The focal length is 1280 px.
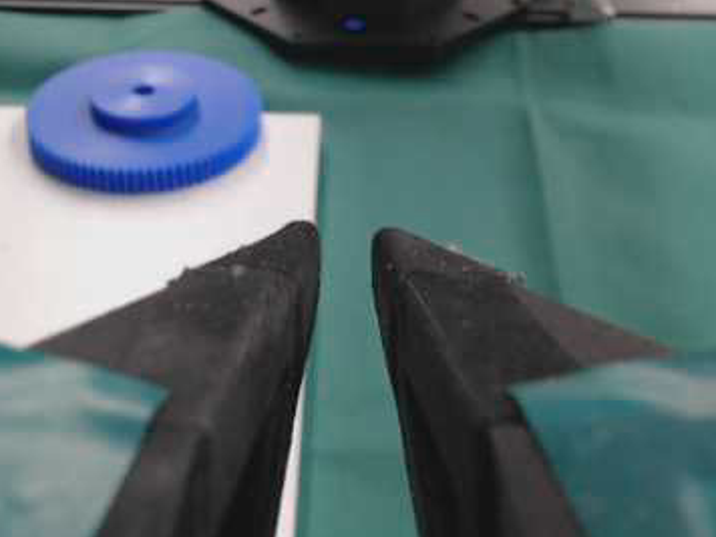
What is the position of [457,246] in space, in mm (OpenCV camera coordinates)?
(46, -10, 601)

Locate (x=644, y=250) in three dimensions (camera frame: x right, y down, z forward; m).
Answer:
(0.134, -0.009, 0.605)

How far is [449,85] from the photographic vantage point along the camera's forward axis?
72.6 cm

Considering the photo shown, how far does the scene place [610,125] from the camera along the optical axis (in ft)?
2.291

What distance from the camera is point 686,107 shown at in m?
0.719

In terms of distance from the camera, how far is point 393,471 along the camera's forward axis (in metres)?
0.483

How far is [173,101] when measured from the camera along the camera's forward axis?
2.115 ft

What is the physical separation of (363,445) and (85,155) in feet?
0.738

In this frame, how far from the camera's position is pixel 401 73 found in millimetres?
736

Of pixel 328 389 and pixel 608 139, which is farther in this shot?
pixel 608 139

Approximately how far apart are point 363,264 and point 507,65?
21.8cm

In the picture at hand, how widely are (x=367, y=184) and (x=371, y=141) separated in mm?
42

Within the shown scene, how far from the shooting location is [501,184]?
2.120ft

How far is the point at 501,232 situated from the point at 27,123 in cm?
24.7

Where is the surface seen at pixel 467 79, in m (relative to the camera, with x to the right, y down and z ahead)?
(0.063, -0.109, 0.734)

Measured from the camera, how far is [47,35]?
0.750 m

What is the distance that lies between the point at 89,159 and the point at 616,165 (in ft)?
0.880

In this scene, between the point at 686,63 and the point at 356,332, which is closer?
the point at 356,332

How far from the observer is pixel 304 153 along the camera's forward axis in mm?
656

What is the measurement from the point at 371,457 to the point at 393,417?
2.4 cm
